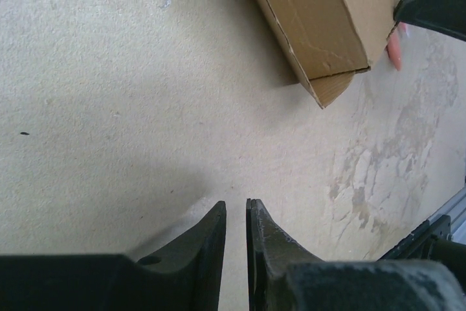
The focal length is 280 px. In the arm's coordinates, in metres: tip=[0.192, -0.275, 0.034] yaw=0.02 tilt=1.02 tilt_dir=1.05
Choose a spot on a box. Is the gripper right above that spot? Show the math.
Box: at (333, 32)
Going straight down, the gripper lands at: (214, 197)
Offset right in the image ~ 0.051 m
Offset up in the image ~ 0.097 m
Image right, in the arm's axes = (cos(yaw), sin(yaw)) = (cos(0.02), sin(0.02)) = (1.000, 0.020)
Image up, in the arm's axes = (-sin(yaw), cos(yaw)) = (-0.020, 1.000)
Move = offset right * image right + offset up * image up = 0.051 * (1.000, 0.020) + 0.097 * (-0.020, 1.000) = (0.049, 0.098) m
Target = tip + move = (0.192, -0.275) + (0.049, 0.098) = (0.241, -0.177) m
Length of the move = sqrt(0.049**2 + 0.098**2) = 0.110 m
Lined up (within 0.02 m)? 0.110 >= 0.02, so no
